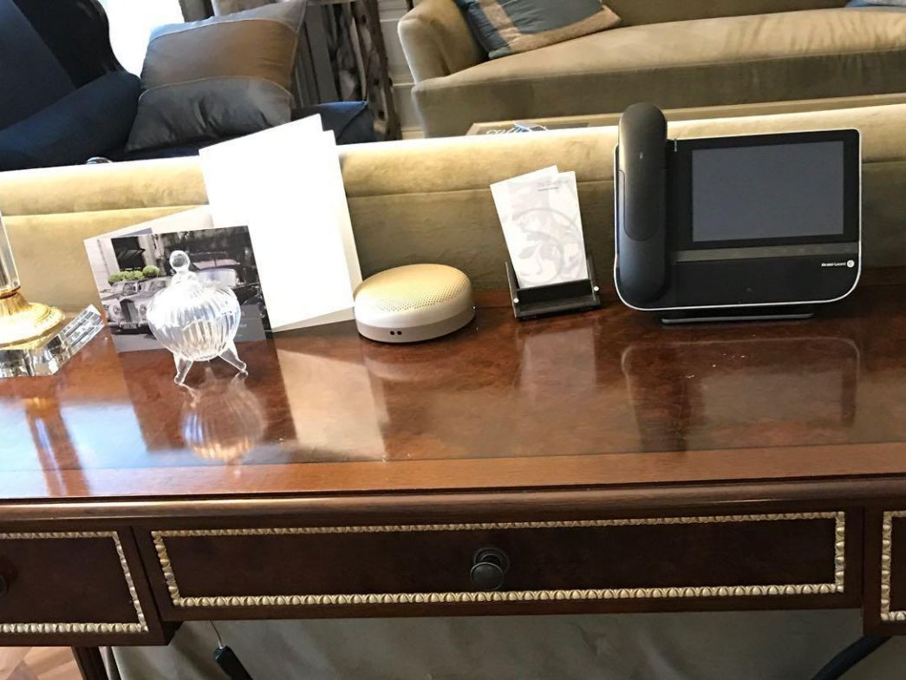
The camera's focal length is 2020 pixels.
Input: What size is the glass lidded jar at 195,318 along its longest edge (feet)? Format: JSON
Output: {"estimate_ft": 0.4}
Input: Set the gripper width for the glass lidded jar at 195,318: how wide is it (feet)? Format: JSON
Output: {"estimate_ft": 0.3}
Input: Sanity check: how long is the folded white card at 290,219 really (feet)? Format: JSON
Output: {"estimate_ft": 0.7}
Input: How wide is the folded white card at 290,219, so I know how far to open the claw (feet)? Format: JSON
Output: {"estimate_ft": 0.4}
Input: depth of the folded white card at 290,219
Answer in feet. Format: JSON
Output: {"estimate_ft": 6.5}
